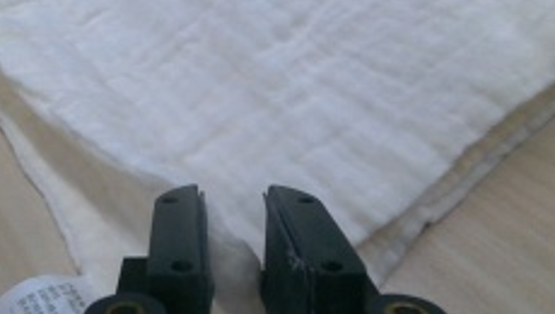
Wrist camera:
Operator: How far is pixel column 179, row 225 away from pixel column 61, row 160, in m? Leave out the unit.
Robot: 0.071
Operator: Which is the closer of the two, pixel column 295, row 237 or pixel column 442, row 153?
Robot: pixel column 295, row 237
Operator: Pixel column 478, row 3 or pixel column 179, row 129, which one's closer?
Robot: pixel column 179, row 129
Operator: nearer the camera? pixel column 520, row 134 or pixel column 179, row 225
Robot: pixel column 179, row 225
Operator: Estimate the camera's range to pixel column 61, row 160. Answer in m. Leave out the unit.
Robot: 0.138
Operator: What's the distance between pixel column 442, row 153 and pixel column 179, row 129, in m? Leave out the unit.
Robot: 0.065
